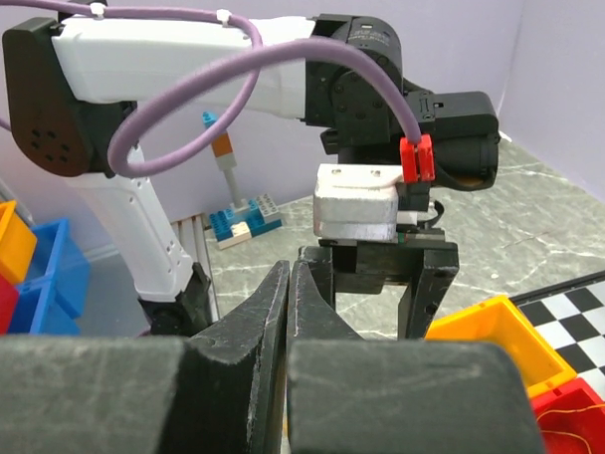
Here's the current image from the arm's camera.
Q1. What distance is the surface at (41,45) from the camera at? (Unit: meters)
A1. The surface at (41,45) sits about 0.266 m away.

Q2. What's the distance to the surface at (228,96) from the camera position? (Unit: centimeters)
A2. It's 28.2 cm away.

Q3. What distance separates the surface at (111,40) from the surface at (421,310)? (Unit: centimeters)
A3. Looks like 28.0 cm.

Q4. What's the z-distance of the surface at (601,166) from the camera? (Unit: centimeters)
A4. Maybe 68.5 cm.

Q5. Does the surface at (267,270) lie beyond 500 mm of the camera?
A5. yes

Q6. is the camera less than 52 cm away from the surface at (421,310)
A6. yes

